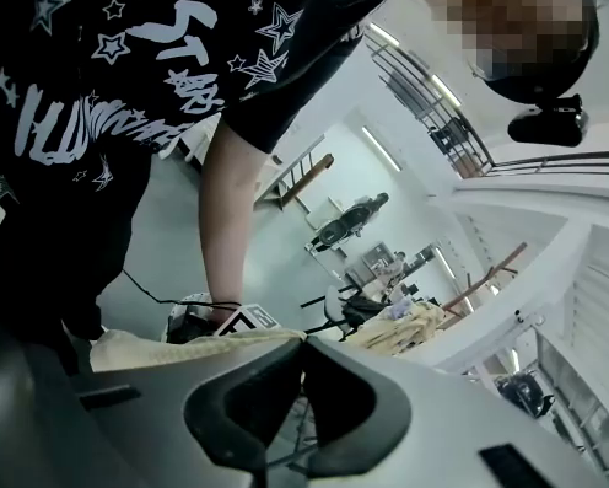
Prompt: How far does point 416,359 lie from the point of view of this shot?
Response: approximately 0.99 m

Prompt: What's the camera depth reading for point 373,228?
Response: approximately 4.22 m

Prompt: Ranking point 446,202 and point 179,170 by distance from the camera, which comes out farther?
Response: point 446,202

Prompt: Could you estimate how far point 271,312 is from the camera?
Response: approximately 1.54 m

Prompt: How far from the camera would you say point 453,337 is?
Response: approximately 0.90 m

